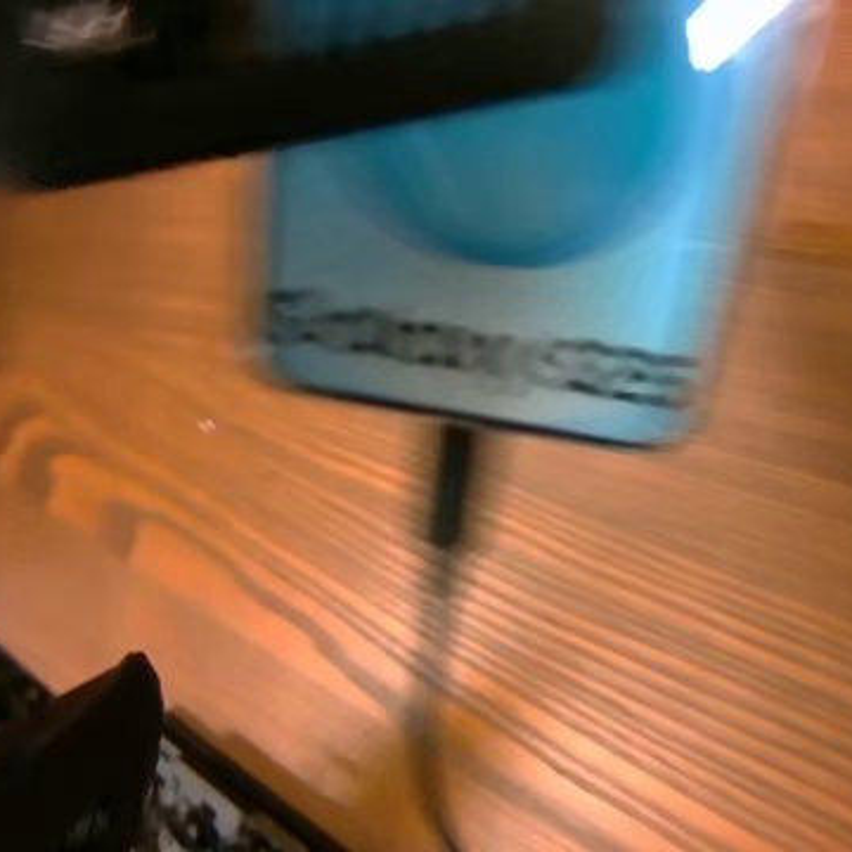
fingers to the phone at (x=507, y=237) forward along the approach axis ... 3.8 cm.
shift to point the fingers at the phone at (x=507, y=237) ... 0.3 cm left; 5.0 cm up.
